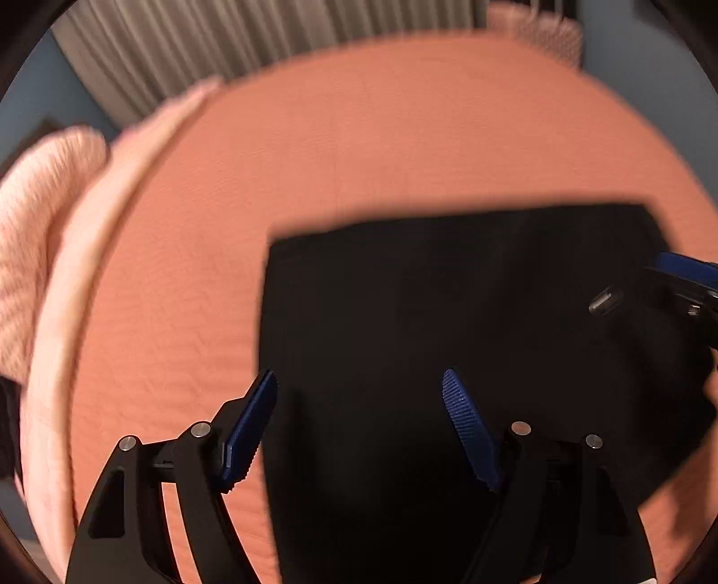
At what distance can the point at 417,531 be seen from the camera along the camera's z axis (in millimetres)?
120

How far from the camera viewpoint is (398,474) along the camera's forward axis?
0.456 feet

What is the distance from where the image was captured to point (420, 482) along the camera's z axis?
0.134 metres

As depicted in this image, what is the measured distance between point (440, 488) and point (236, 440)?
0.116 metres

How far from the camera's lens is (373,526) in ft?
0.412

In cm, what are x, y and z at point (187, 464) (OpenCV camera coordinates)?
(-4.6, 4.2, 5.6)

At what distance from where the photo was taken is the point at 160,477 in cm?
5.9

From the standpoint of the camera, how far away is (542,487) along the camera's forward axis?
4.7cm

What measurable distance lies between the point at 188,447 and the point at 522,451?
93 millimetres

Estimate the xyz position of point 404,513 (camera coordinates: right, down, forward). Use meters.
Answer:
(0.023, 0.115, 0.126)

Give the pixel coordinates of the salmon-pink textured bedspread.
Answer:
[359,148]

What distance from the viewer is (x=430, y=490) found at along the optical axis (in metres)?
0.131

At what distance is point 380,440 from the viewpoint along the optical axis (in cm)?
15.3

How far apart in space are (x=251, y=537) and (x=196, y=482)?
6.15 inches
